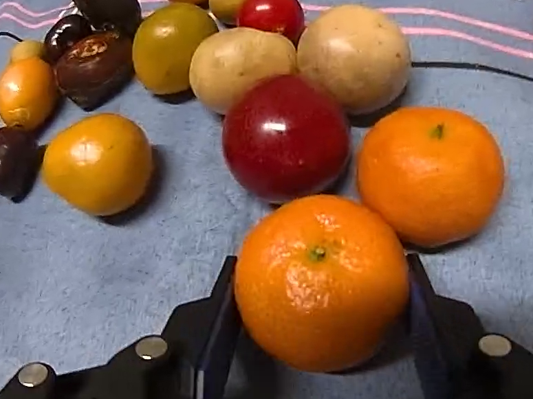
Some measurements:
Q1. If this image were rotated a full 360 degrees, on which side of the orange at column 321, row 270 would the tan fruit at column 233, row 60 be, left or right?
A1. left

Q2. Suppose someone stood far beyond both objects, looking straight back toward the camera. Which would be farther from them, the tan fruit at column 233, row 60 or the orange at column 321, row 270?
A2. the orange

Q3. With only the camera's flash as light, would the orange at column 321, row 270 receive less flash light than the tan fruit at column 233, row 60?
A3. no

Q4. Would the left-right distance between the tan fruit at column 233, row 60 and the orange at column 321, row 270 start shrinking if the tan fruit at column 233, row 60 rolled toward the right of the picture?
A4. yes

